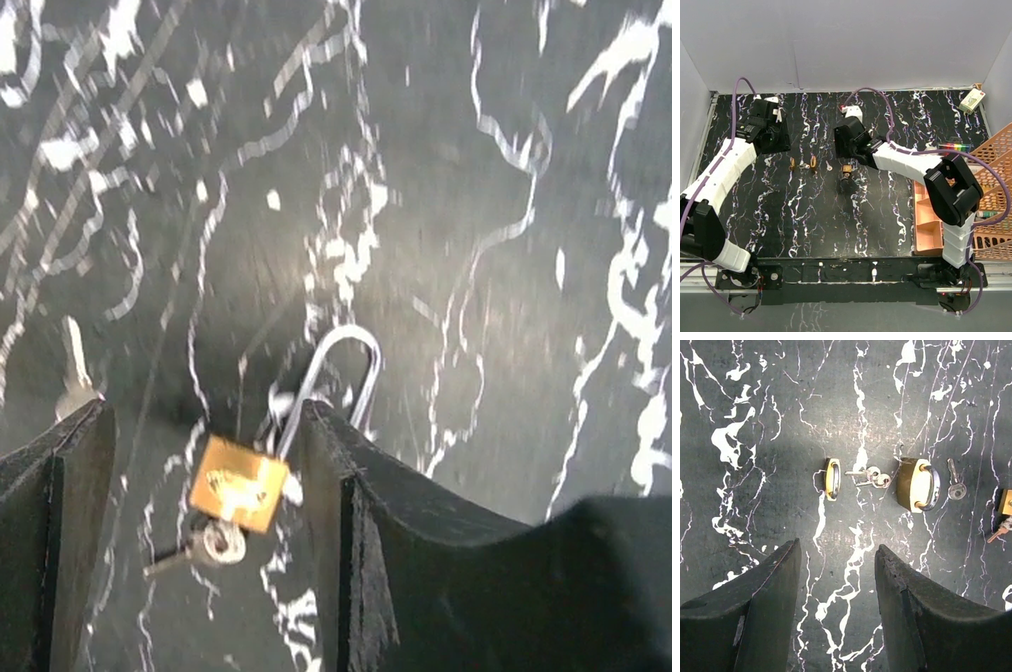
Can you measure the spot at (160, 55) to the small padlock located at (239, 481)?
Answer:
I'd say 15.8 cm.
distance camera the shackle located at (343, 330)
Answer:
Around 22.2 cm.
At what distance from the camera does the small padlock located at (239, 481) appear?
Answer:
21.2 cm or so.
